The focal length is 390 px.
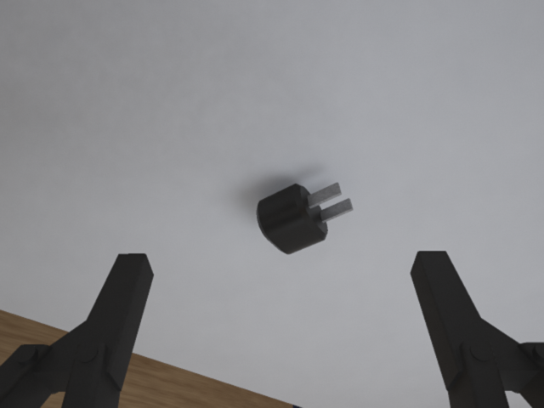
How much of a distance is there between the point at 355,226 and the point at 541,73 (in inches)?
4.06

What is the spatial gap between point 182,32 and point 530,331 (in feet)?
1.238

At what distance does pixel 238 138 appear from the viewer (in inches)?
6.20

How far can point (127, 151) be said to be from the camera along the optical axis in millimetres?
158

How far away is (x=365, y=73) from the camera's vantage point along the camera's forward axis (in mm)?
140

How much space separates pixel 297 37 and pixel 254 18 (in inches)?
0.60

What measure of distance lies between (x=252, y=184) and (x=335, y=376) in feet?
0.966

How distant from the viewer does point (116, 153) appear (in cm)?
15.8

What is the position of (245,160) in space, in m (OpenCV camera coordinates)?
(-0.011, -0.019, 0.166)

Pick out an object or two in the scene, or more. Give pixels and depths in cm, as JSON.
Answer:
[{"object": "plug", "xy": [298, 216], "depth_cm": 16.5}]

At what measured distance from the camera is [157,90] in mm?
138

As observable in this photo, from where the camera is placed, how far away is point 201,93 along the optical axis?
141mm

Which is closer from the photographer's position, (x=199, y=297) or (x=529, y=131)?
(x=529, y=131)

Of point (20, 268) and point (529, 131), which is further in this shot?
point (20, 268)

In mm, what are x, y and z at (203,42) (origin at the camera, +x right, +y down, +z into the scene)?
(-22, -52, 127)

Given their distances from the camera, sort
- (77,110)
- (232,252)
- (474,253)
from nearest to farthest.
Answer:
(77,110) < (232,252) < (474,253)

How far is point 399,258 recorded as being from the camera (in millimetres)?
237

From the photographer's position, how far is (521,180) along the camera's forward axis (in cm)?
19.2
